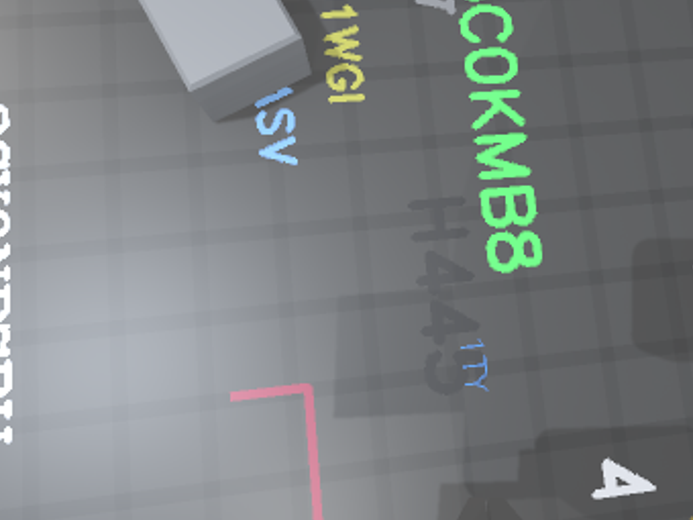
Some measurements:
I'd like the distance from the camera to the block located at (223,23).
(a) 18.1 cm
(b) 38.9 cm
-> a
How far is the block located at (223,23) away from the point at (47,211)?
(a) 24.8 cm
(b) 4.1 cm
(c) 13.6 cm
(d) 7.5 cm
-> d
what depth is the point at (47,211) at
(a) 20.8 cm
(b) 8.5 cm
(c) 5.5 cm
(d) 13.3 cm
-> a
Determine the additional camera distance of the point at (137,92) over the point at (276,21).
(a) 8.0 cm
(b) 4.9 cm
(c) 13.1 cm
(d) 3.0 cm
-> d
